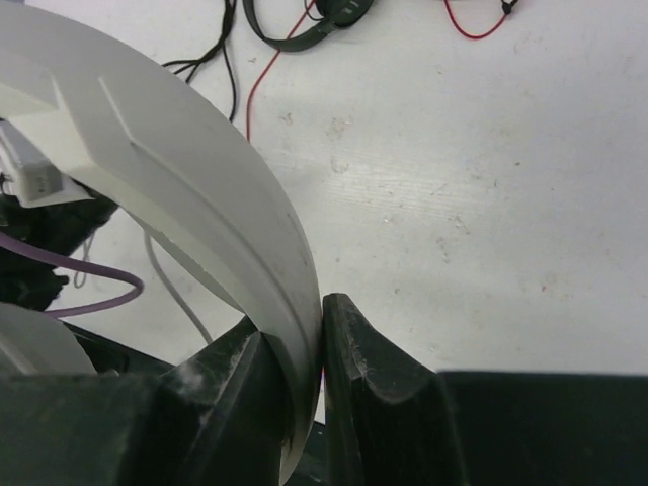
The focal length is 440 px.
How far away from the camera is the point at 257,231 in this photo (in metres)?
0.094

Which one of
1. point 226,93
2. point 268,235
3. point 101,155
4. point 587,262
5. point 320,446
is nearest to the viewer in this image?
point 101,155

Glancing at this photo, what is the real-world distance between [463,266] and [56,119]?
45.3cm

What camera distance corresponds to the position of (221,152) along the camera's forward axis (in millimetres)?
93

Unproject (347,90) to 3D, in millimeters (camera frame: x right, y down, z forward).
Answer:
(28, -182, 525)

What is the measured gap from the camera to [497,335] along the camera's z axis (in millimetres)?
464

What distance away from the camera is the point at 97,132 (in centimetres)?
7.3

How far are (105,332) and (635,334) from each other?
656mm

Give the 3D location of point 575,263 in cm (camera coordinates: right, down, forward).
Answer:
(25.2, 2.1, 44.3)

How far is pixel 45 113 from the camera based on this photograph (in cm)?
7.1

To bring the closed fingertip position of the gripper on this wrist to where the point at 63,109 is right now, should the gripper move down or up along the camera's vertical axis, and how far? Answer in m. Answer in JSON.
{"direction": "up", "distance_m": 0.040}

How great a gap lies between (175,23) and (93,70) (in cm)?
62.0

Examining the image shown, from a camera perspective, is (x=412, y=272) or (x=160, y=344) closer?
(x=412, y=272)

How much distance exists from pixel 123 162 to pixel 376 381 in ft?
0.185

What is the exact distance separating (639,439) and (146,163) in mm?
75

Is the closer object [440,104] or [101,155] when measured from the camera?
[101,155]

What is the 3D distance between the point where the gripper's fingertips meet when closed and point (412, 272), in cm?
36.2

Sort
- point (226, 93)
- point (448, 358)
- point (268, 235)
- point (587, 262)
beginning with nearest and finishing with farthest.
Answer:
1. point (268, 235)
2. point (587, 262)
3. point (448, 358)
4. point (226, 93)

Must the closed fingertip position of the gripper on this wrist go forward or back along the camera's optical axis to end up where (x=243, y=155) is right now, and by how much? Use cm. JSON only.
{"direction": "back", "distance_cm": 4.9}

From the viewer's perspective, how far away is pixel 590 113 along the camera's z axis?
1.448 ft

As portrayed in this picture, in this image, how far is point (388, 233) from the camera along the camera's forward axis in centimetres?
50.5

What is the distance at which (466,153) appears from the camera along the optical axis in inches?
18.88

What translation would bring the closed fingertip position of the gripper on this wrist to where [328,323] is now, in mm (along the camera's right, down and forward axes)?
(8, 3, -34)

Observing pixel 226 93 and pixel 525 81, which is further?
pixel 226 93

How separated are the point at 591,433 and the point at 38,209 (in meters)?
0.411

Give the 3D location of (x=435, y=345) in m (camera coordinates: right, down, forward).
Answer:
(0.123, 0.113, 0.484)

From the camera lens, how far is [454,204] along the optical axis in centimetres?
48.2
